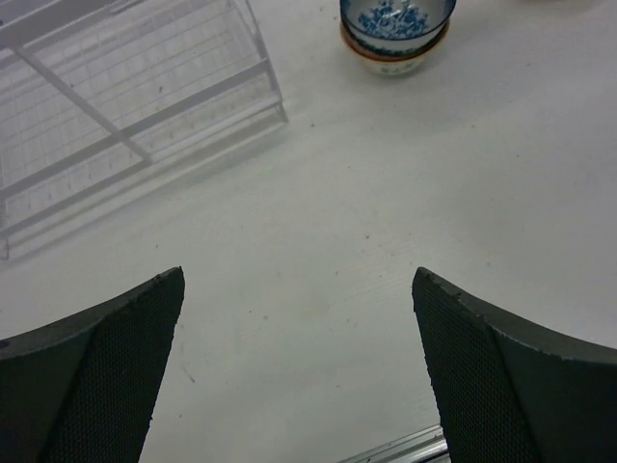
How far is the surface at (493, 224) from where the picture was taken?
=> About 38.2 cm.
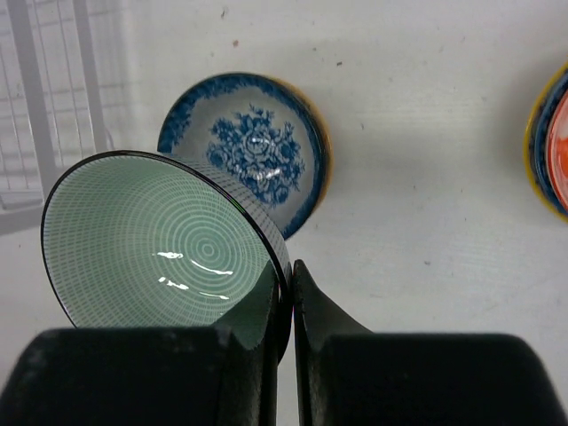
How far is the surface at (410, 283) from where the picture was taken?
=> About 29.9 cm.
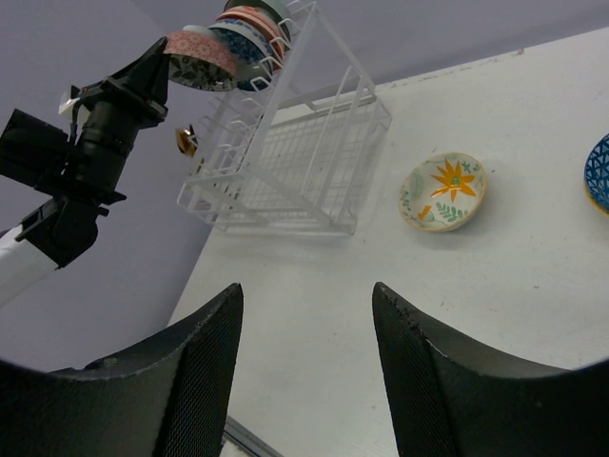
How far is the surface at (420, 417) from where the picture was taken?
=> About 8.7 cm.
